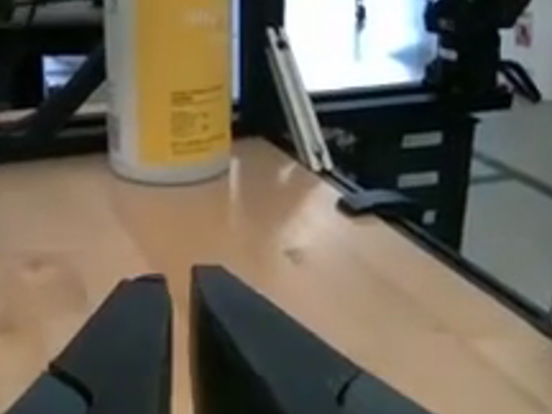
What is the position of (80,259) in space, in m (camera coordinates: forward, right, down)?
(0.555, -0.133, 0.036)

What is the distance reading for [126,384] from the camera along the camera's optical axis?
0.07 m

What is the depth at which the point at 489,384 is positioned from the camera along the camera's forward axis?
450 millimetres

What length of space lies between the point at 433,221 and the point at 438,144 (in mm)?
80

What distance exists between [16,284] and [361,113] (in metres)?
0.45

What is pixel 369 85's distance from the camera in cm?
91.2

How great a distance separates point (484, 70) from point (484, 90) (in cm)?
2.1

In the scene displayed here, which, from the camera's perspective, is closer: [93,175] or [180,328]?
[180,328]

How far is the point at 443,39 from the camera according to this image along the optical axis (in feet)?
2.99

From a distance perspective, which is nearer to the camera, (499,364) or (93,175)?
(499,364)

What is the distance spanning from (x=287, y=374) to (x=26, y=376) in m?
0.38

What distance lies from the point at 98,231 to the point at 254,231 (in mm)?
112

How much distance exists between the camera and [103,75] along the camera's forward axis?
75.6cm

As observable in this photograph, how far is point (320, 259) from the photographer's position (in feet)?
1.88

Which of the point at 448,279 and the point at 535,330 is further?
the point at 448,279

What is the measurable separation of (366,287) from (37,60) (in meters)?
0.69

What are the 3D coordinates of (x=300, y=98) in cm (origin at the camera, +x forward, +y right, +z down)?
(76.7, 1.9, -9.9)

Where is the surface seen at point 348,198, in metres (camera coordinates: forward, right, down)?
(0.661, 0.052, -0.008)

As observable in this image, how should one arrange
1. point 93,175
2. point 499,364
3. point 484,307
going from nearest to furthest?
point 499,364
point 484,307
point 93,175

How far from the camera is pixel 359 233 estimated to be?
61.2cm

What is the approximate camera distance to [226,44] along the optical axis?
2.236 ft

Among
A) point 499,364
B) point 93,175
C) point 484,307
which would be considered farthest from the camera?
point 93,175

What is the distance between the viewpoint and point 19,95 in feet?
3.36
